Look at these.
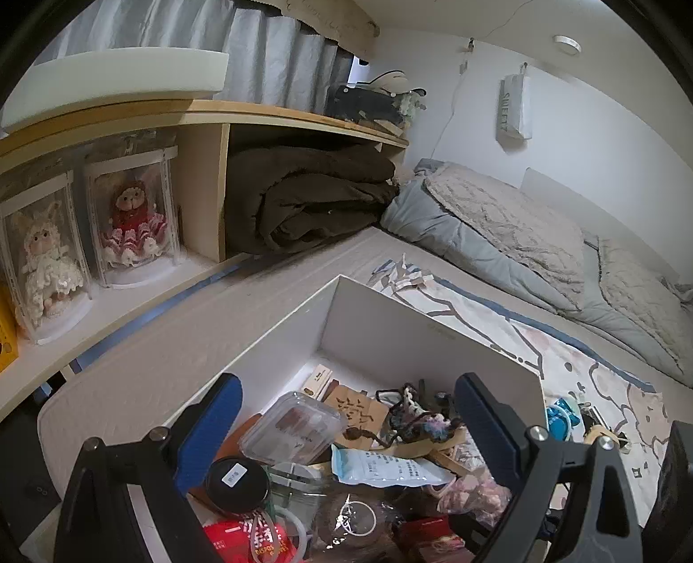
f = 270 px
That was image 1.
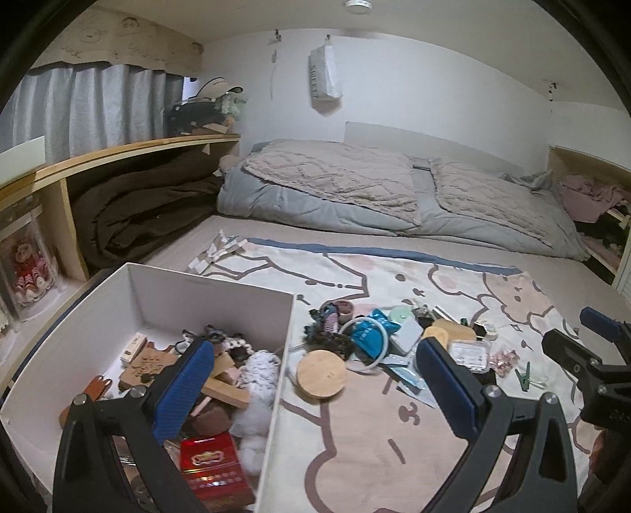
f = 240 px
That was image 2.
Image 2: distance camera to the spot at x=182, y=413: 7.3 cm.
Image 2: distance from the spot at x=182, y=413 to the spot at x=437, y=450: 28.5 cm.
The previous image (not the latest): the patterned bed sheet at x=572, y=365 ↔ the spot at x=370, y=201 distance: 64.6 cm.
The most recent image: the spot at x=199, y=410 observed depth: 18.4 cm.
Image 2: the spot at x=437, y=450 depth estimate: 20.1 cm.
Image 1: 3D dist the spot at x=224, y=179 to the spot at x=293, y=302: 24.0 cm.
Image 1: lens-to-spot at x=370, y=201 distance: 71.1 cm.
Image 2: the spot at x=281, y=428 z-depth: 23.9 cm.
